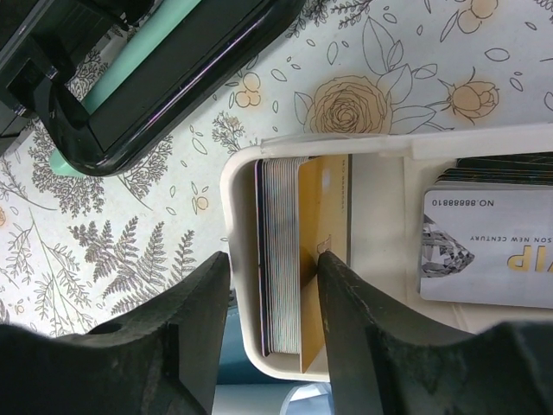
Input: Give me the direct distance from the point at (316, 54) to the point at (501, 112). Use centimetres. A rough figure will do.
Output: 9 cm
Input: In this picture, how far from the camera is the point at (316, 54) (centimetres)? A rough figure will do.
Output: 18 cm
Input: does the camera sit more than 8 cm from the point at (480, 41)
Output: yes
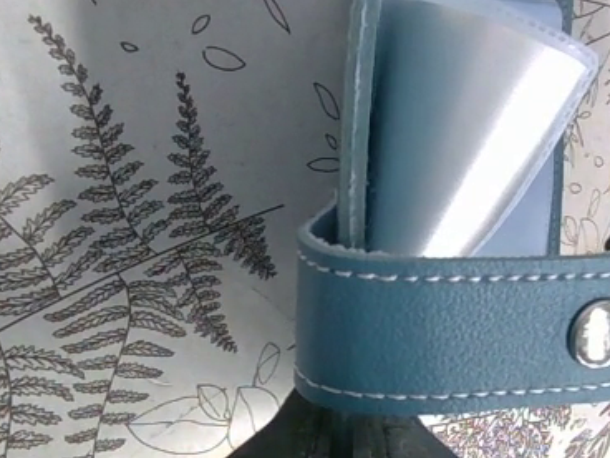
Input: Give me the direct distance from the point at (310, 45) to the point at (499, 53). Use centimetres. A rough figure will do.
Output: 5 cm
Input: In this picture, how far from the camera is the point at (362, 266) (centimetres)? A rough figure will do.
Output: 9 cm
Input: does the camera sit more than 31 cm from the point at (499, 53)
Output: no
